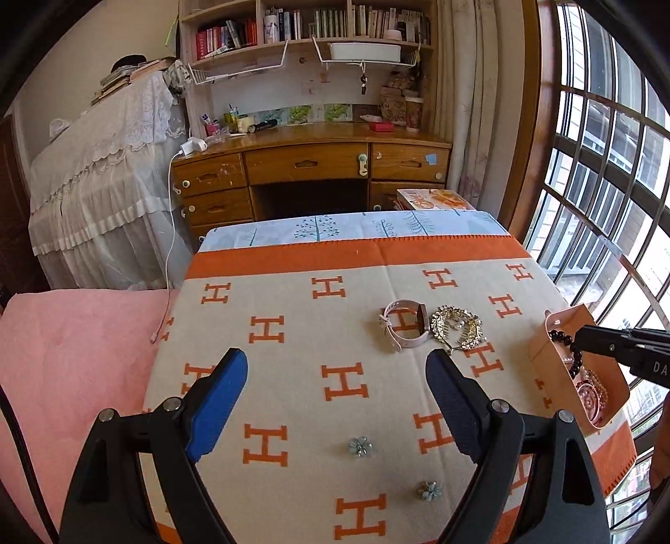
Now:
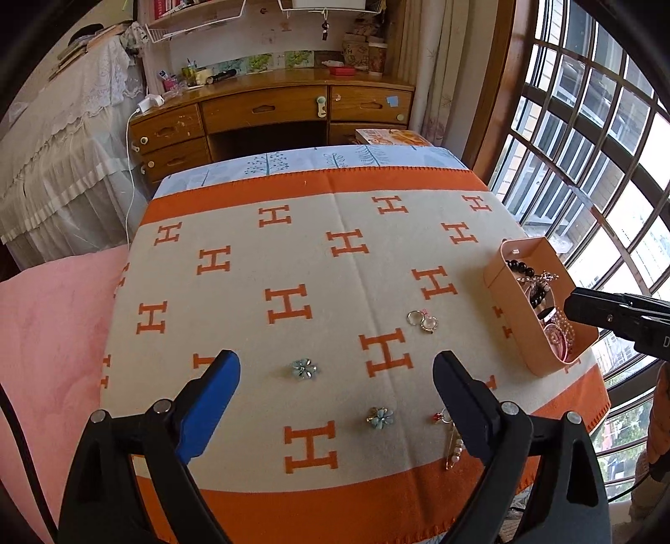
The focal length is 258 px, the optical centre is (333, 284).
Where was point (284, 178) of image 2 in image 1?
[335, 245]
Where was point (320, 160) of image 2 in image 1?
[370, 228]
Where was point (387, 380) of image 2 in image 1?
[438, 456]
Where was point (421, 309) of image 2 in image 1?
hidden
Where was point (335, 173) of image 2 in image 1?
[385, 243]
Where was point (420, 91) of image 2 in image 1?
[457, 149]
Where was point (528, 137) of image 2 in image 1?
[561, 190]
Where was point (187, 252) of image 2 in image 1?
[237, 316]
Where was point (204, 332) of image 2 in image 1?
[256, 404]
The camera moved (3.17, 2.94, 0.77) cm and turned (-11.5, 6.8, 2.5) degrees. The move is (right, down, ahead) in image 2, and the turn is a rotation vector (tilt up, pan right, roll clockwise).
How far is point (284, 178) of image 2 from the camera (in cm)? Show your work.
Match in image 1: (335, 245)
Lens distortion: too large to triangulate
Depth by eye: about 41.4 cm
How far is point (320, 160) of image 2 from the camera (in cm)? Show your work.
Match in image 1: (370, 228)
Lens distortion: too large to triangulate
Depth by eye: about 45.5 cm
